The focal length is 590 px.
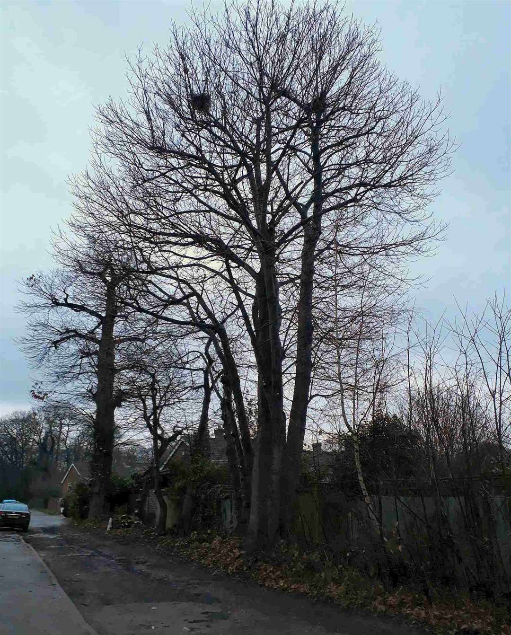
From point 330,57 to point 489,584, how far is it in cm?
978

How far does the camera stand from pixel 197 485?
18.1 metres

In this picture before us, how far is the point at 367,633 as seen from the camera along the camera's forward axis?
292 inches

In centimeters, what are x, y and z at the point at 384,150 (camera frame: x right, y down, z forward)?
(258, -334, 1173)

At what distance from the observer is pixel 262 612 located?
28.6ft

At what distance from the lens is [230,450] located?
15.4 metres

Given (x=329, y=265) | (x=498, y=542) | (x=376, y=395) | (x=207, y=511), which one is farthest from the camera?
(x=207, y=511)

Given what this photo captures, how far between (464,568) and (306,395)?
5.03 m

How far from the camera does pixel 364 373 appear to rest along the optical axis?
10812 millimetres

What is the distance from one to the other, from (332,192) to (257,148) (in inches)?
70.9

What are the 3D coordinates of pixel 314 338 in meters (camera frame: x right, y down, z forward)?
(1.27, 0.45, 12.56)

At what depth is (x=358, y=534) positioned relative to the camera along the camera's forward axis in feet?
32.7

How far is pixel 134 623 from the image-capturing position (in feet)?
27.2

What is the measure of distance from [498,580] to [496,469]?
55.7 inches

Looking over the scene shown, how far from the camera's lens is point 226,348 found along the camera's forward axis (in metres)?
13.8

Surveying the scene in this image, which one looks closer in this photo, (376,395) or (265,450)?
(376,395)

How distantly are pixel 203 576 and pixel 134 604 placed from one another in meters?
2.53

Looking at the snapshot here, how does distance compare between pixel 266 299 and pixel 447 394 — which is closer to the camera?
pixel 447 394

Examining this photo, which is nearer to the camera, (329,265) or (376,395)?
(376,395)

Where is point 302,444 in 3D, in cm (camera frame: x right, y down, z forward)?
(101, 271, 1257)

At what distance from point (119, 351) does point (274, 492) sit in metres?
6.09

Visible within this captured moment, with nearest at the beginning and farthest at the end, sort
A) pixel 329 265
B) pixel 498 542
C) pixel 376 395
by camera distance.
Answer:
pixel 498 542 < pixel 376 395 < pixel 329 265

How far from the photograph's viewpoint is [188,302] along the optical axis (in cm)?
1393
